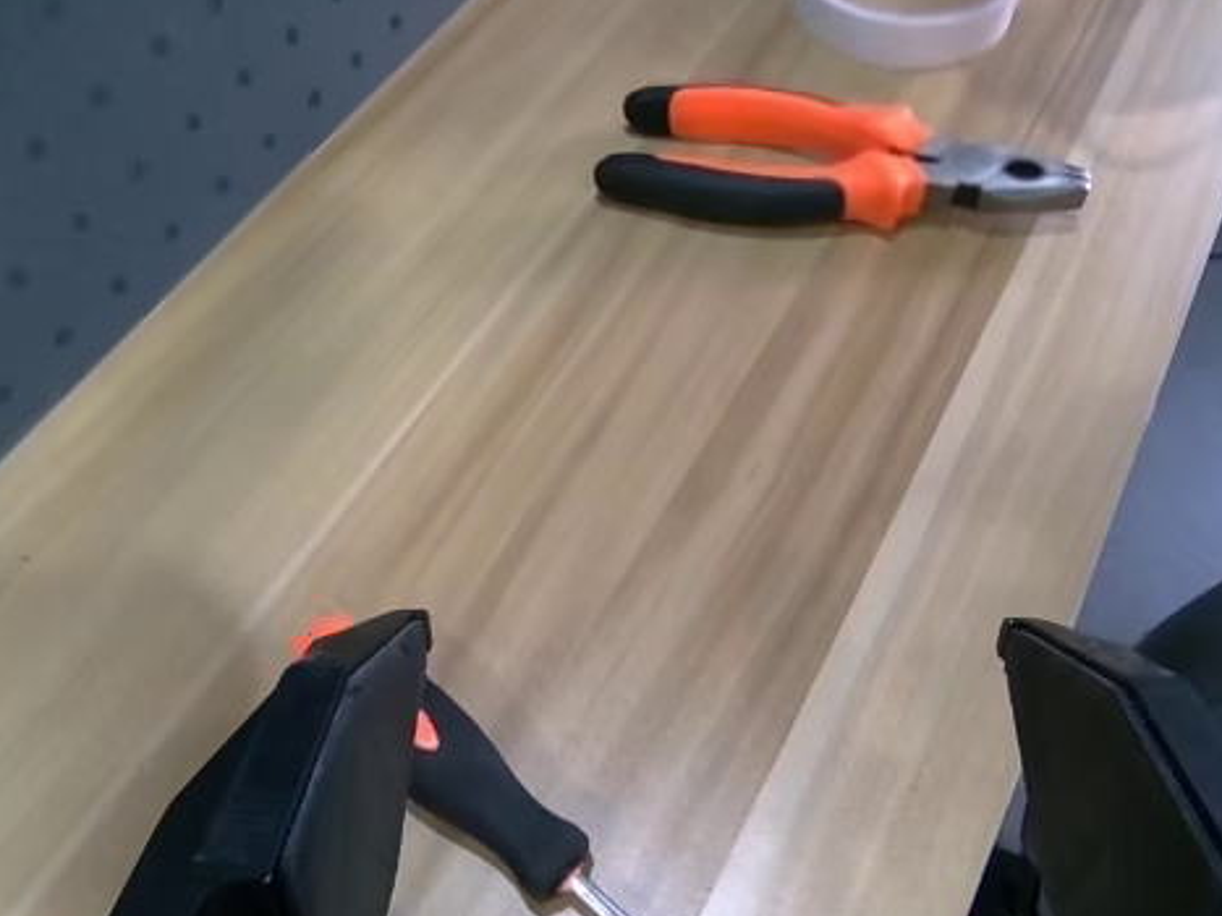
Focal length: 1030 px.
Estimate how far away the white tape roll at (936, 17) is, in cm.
37.4
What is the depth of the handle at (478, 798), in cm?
22.9
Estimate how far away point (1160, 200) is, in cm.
33.7
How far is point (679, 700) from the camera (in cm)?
25.5
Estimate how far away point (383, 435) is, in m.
0.296
